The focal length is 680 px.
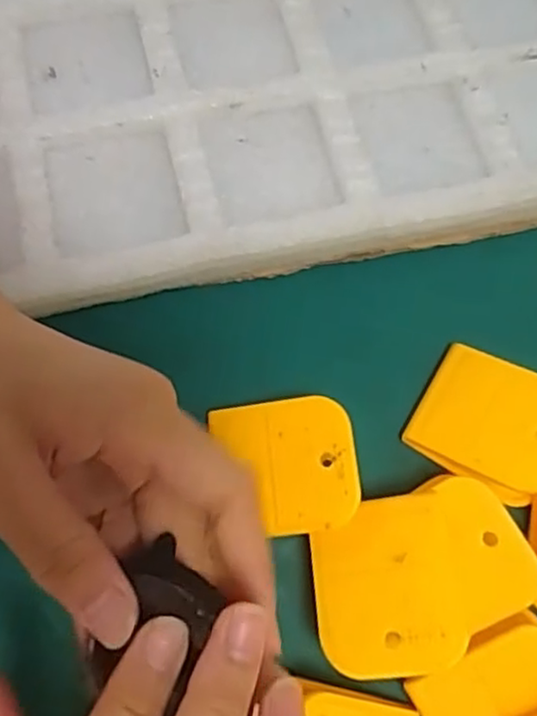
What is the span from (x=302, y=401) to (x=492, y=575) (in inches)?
3.39

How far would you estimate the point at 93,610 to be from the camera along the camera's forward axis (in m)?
0.182

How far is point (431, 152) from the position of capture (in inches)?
11.83

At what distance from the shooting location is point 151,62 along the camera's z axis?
0.283 metres

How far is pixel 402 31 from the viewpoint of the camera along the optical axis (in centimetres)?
31.2

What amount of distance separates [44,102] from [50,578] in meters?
0.199

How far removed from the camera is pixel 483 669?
25.2 cm

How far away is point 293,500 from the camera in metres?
0.255

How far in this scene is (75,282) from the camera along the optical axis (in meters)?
0.256

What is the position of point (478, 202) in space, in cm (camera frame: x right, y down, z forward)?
(8.6, -6.7, 28.6)

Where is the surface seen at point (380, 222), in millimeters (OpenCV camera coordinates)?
(44, -57, 276)

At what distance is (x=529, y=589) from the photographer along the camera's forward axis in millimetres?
251

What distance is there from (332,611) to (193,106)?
0.204 metres

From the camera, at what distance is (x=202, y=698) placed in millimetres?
164

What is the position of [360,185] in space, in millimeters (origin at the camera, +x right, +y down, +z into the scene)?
(37, -74, 282)
